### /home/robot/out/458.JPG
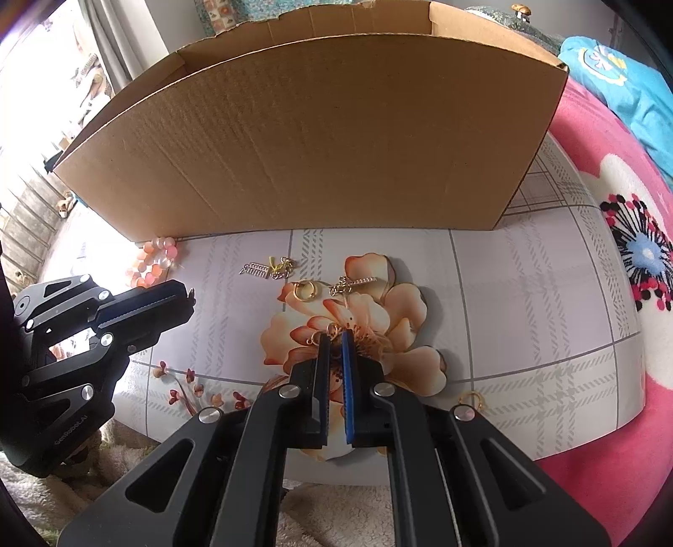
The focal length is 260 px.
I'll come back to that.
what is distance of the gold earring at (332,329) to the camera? 13.1 cm.
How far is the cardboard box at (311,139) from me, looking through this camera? 9.2 cm.
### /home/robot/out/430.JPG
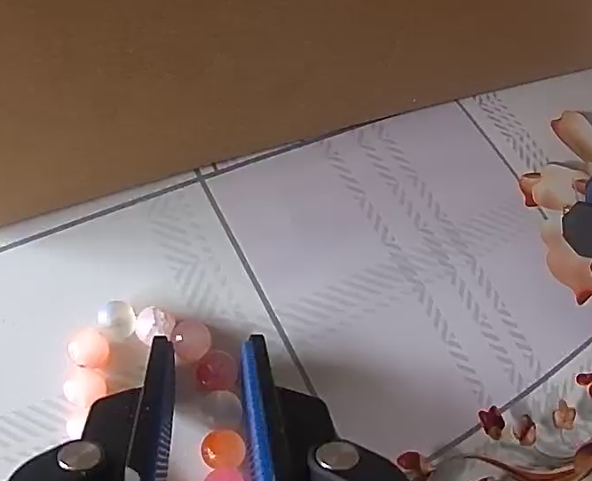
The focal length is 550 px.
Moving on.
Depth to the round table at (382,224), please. 15.6 cm.
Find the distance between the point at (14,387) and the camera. 11.5 cm.
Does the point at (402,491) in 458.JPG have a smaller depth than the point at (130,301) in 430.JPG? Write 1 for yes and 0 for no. 1
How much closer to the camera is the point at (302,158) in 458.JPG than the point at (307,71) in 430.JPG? 3.2 cm.
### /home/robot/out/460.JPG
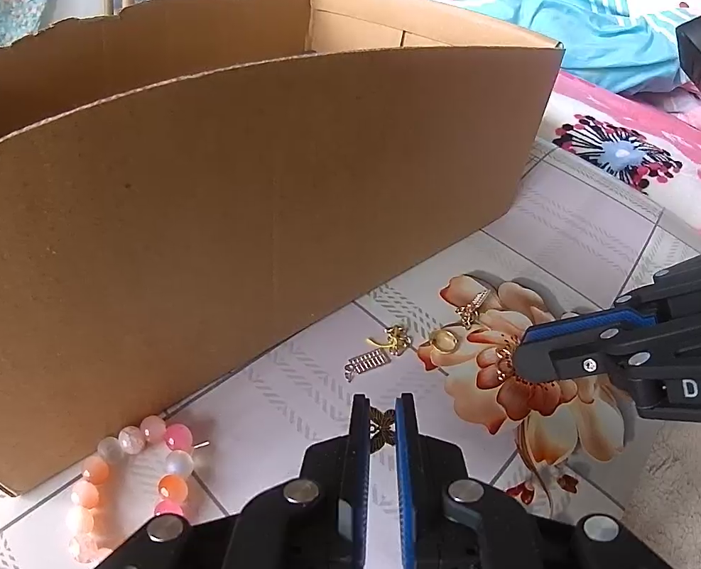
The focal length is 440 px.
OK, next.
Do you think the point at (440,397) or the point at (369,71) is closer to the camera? The point at (369,71).
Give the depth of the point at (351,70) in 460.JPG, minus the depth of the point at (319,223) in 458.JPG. -4.3 cm.
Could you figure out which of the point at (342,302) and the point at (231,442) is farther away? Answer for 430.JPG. The point at (342,302).
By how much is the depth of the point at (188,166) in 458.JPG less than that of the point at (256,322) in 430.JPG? 3.2 cm.
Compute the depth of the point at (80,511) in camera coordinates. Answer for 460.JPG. 11.1 cm.
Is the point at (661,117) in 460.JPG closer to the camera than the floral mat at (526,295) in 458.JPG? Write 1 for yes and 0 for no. 0
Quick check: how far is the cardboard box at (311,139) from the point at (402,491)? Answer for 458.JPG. 11.8 cm.
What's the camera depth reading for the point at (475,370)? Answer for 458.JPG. 11.0 cm.
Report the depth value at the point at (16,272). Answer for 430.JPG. 12.9 cm.
